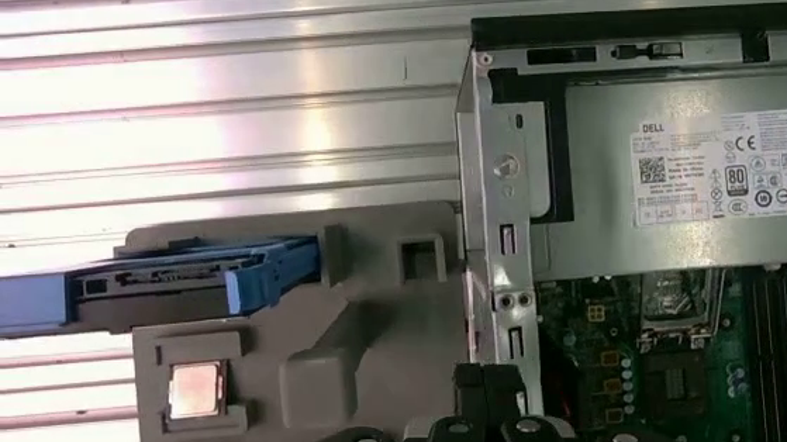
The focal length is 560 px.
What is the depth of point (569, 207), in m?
0.211
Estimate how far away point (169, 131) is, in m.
0.378
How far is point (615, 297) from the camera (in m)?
0.359
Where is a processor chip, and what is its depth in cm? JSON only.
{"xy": [194, 383], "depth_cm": 35.3}
